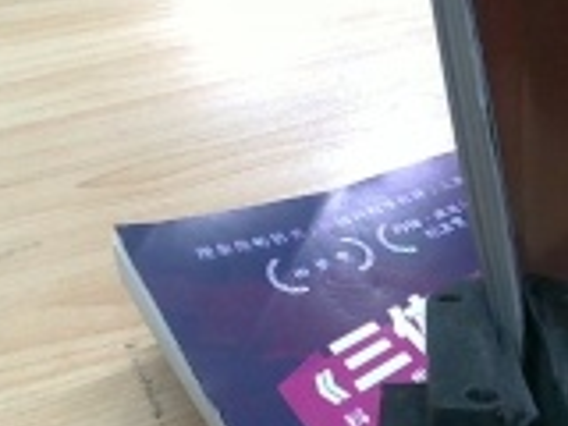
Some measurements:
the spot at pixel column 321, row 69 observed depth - 35.6 cm.
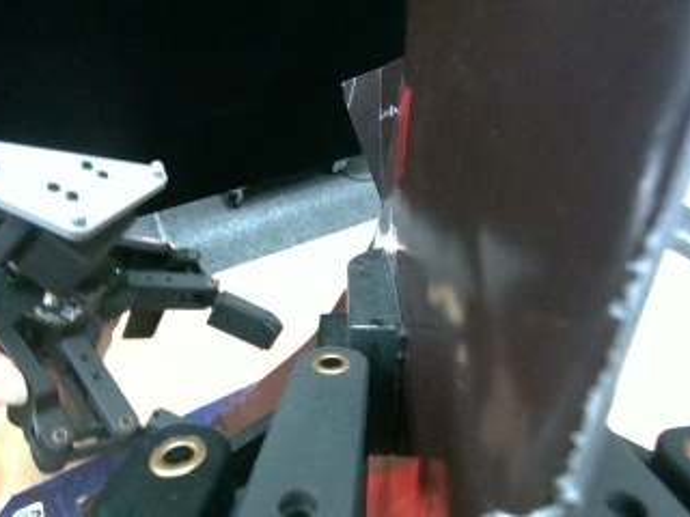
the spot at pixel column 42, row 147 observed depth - 112.2 cm.
